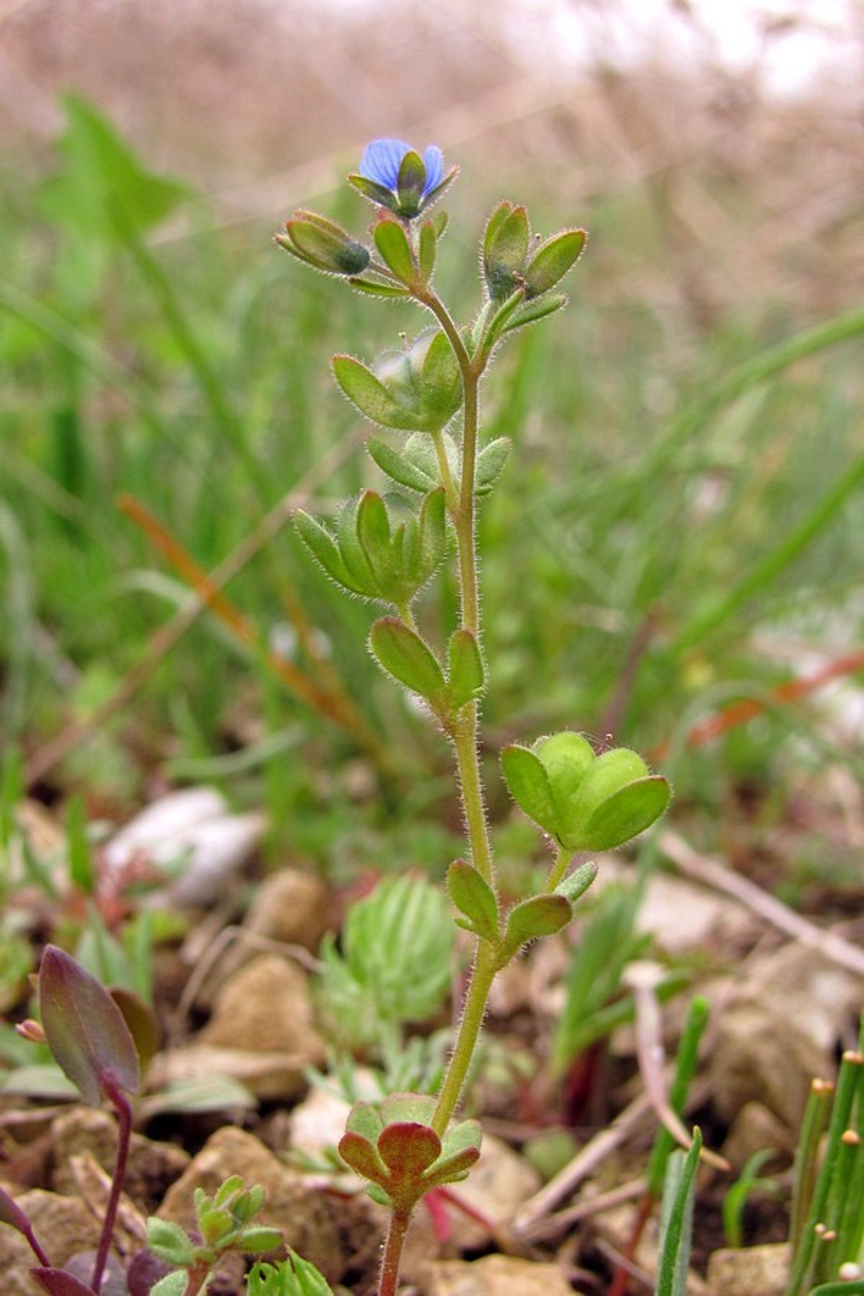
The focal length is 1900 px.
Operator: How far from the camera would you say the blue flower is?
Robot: About 10 centimeters.
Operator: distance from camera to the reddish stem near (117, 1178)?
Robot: About 10 centimeters.
